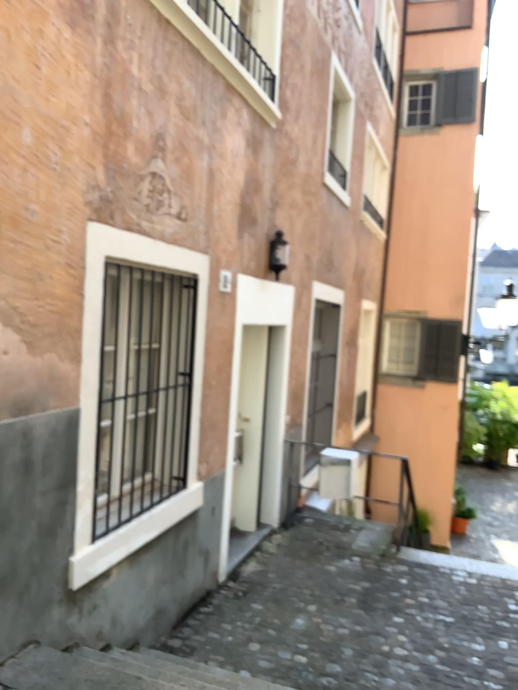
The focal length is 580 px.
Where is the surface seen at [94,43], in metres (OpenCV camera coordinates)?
(-0.75, -1.36, 2.64)

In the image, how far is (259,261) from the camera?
16.0ft

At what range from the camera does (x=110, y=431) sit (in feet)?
11.4

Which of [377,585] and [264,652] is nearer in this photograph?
[264,652]

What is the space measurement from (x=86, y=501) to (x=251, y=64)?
11.3 ft

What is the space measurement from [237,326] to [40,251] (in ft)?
7.76

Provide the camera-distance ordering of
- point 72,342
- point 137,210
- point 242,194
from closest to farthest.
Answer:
1. point 72,342
2. point 137,210
3. point 242,194

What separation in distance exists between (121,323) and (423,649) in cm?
285

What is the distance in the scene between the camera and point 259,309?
500 cm

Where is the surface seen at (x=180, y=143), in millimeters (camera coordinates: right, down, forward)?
(-475, -1200, 3486)

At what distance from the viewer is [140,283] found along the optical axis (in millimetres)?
3662

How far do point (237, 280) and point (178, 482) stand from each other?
63.5 inches

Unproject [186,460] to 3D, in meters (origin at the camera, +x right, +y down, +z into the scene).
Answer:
(-0.50, 0.80, 3.93)

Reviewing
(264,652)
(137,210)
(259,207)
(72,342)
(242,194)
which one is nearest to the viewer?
(72,342)

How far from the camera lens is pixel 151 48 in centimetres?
310

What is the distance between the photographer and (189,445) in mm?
3916

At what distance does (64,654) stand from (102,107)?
2487 millimetres

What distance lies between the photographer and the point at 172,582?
12.5 ft

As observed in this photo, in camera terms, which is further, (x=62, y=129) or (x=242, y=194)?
(x=242, y=194)

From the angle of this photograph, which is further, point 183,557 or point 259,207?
point 259,207

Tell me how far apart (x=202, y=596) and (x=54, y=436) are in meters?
2.30

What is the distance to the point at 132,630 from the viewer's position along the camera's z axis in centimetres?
338

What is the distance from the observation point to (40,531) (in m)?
2.52
